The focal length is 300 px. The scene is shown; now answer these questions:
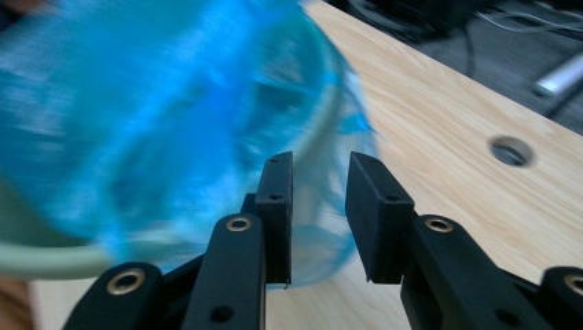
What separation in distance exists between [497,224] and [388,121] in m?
0.17

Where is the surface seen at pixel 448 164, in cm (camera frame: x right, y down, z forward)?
(18.8, 0.0, 35.5)

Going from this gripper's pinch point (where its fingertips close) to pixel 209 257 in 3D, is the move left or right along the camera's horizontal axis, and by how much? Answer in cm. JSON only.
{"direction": "left", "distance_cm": 2.4}

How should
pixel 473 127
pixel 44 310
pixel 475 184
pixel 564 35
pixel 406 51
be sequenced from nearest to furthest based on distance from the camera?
1. pixel 44 310
2. pixel 475 184
3. pixel 473 127
4. pixel 406 51
5. pixel 564 35

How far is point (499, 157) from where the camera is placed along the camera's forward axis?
0.36m

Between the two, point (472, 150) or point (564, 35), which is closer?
point (472, 150)

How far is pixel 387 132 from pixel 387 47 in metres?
0.20

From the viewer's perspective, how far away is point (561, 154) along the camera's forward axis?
1.159 ft

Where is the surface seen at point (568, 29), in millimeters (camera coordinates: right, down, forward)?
(1439, -701, 1546)

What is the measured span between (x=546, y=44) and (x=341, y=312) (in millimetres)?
1908

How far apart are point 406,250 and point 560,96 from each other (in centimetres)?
167.2

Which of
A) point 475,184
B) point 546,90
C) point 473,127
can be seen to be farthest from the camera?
point 546,90

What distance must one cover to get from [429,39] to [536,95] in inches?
22.67

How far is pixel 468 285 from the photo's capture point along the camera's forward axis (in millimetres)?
50

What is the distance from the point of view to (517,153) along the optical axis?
35.8cm

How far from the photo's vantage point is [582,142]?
1.190ft

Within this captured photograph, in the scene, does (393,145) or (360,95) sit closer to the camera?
(393,145)

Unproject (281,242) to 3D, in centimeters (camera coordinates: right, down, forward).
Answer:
(-0.2, 1.9, 7.4)

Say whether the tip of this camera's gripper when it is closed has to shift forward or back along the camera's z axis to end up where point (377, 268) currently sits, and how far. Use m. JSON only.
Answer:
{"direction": "back", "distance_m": 0.035}

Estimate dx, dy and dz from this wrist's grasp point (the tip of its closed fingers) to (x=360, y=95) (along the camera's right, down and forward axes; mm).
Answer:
(94, -108, 326)

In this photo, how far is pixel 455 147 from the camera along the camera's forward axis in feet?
1.21

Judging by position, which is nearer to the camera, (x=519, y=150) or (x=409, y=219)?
(x=409, y=219)

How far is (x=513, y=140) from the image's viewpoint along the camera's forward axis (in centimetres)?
37.0

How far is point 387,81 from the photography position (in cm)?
45.4

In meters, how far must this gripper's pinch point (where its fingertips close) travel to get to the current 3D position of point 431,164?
0.29

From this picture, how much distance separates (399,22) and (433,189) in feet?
5.14

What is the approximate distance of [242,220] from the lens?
0.07 metres
